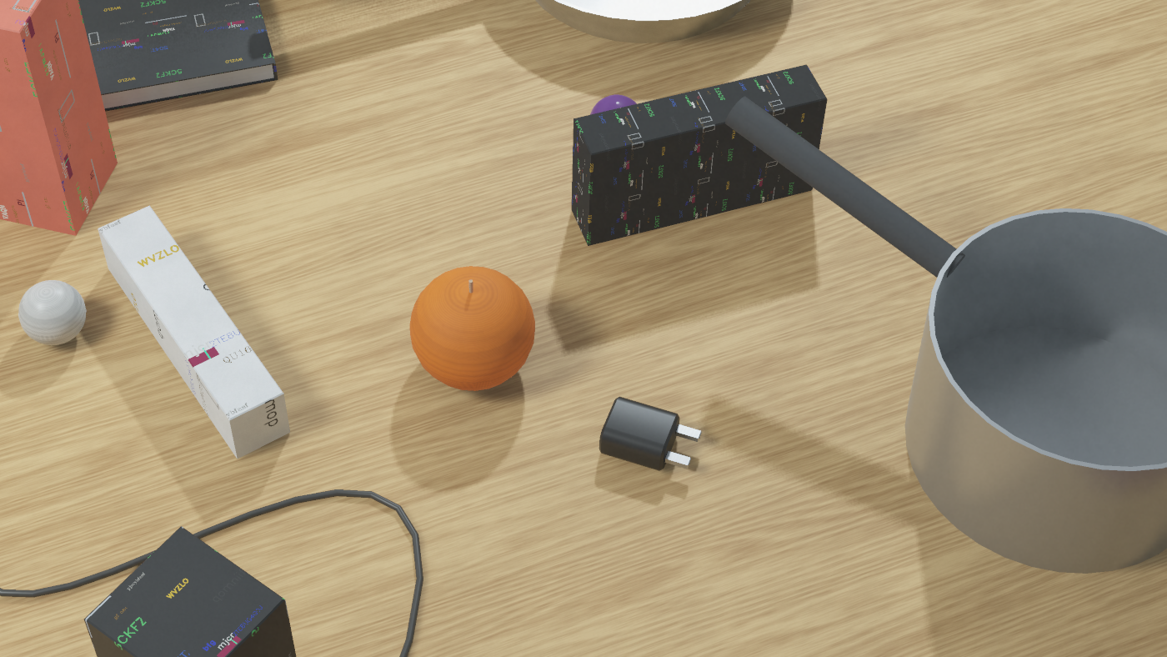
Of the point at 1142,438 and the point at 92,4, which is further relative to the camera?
the point at 92,4

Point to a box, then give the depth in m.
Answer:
(195, 332), 1.239 m

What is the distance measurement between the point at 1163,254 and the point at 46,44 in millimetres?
718

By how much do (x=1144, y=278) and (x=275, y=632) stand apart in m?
0.621

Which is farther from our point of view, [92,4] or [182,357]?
[92,4]

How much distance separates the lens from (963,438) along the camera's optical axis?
3.772ft

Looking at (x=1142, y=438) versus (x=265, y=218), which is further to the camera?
(x=265, y=218)

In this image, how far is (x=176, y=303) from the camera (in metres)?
1.254

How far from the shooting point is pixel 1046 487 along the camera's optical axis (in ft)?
3.697

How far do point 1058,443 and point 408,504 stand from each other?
416mm

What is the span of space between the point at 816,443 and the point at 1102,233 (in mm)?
225

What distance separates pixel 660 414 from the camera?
122.9 cm

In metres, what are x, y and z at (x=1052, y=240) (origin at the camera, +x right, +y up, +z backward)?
(0.299, 0.056, -1.242)

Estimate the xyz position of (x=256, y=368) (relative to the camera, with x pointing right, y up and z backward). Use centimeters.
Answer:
(-20.6, -2.5, -122.2)

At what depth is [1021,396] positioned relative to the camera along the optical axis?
1270 millimetres

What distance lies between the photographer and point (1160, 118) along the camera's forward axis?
1.438 metres

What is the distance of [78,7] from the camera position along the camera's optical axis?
49.99 inches

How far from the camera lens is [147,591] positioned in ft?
3.033

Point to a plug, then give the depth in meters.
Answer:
[644, 434], 1.219 meters
